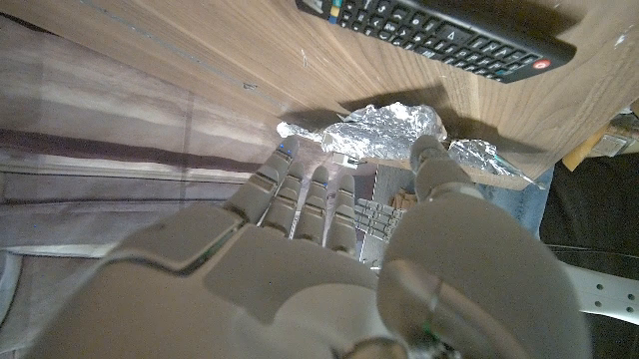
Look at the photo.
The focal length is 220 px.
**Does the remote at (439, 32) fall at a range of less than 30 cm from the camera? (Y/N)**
Y

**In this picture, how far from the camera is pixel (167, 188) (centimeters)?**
57.1 cm

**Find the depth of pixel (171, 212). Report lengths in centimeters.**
58.3 cm

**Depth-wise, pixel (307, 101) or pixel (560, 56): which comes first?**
pixel (560, 56)

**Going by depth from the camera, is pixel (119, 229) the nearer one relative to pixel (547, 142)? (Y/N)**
N

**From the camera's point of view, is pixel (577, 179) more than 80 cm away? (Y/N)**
Y

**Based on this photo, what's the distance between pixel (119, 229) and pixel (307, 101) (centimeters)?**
51.0 cm

